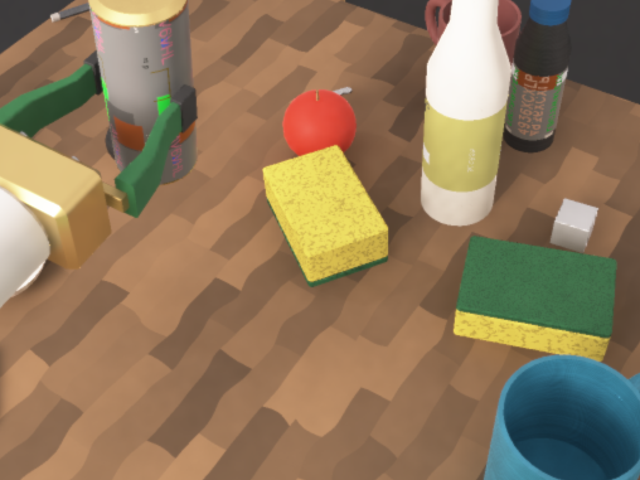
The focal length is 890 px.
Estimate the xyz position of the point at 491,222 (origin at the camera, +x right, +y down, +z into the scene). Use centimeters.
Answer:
(14.0, -1.4, 73.1)

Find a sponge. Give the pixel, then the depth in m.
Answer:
(325, 216), 0.690 m

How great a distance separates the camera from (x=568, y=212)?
0.698 meters

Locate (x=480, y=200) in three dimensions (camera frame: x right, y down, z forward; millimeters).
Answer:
(128, -31, 713)

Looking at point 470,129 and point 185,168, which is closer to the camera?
point 185,168

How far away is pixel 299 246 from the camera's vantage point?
682 millimetres

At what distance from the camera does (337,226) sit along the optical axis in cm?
68.3

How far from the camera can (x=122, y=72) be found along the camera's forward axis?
0.489m

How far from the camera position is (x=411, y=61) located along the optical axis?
87.1 centimetres

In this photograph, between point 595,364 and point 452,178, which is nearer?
point 595,364

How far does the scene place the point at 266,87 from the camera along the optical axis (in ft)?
2.811

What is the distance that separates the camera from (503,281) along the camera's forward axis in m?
0.646

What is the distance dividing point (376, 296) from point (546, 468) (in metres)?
0.179

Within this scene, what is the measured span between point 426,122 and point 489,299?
14.2cm

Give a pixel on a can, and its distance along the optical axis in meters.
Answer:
(142,58), 0.480 meters

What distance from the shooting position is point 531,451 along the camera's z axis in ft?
1.949

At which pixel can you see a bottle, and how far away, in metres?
[538, 73], 0.715 metres

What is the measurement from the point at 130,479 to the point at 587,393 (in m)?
0.302

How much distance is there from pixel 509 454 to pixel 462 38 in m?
0.279
